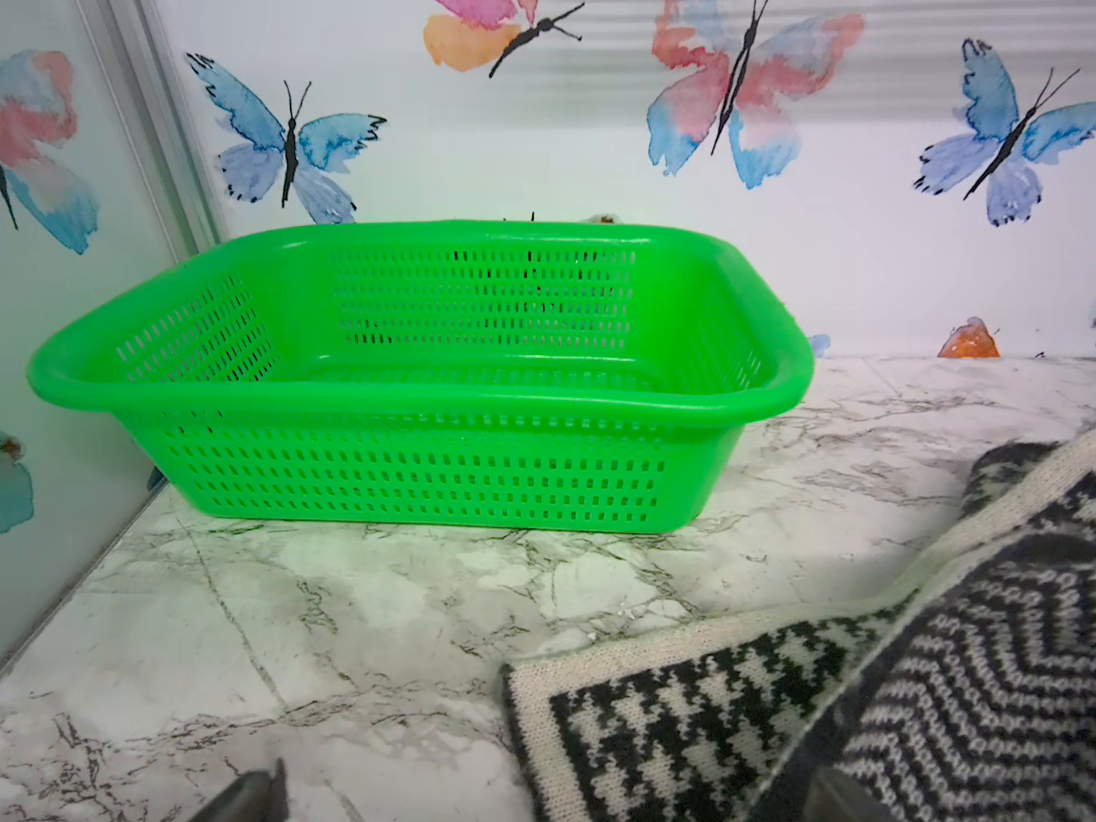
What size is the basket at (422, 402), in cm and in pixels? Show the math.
Actual size ≈ 34.4 cm
Opposite edges: (34, 355), (808, 386)
Apparent size = √((808 - 34)² + (386 - 355)²) = 775 px
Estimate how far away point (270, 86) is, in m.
0.395
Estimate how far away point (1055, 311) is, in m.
0.469
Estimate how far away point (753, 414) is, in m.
0.216
